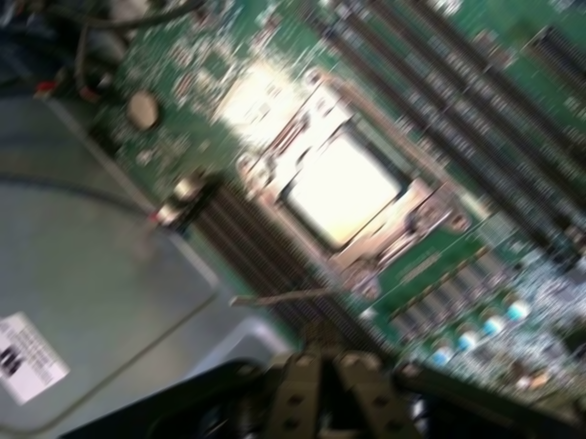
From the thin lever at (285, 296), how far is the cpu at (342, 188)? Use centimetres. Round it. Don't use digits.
seven centimetres
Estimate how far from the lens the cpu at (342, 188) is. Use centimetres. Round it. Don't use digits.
seventeen centimetres
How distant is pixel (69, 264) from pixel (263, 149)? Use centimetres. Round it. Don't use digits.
eleven centimetres
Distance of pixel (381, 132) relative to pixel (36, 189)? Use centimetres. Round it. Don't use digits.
seventeen centimetres
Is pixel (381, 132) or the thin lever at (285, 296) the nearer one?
pixel (381, 132)
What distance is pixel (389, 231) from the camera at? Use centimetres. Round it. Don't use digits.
seventeen centimetres
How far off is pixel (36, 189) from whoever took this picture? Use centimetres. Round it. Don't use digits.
eighteen centimetres
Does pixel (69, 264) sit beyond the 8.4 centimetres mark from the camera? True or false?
true
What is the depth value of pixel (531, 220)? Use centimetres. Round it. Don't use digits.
fifteen centimetres
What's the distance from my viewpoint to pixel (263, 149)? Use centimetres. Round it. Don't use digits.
nineteen centimetres
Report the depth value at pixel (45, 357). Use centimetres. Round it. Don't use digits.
thirteen centimetres
